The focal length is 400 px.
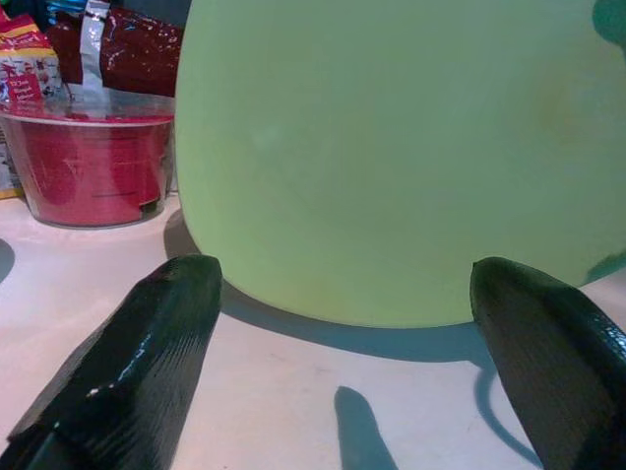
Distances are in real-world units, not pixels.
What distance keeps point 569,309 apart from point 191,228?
6.88 inches

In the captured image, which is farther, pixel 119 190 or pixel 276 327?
pixel 119 190

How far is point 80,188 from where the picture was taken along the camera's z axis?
12.06 inches

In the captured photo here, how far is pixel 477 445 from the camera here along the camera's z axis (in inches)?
6.07

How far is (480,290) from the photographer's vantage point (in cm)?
9.7

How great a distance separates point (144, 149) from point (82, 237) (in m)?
0.084

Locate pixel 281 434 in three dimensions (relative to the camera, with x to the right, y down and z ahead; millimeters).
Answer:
(-12, 75, 149)

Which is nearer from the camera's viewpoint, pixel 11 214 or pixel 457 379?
pixel 457 379

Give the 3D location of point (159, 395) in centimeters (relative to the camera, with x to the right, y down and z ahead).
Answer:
(-2.5, 2.6, 6.5)

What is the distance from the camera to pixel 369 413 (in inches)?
6.46

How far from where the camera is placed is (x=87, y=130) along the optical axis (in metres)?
0.290

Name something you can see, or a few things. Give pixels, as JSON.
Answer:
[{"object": "plate", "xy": [391, 156]}]

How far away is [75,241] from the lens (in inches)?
11.76

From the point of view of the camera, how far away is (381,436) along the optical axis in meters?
0.154

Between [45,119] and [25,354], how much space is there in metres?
0.178

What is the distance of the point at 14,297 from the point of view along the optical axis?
0.221 m

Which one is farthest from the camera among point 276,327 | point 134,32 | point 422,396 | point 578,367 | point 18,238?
point 134,32

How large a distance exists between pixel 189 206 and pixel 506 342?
16.6cm
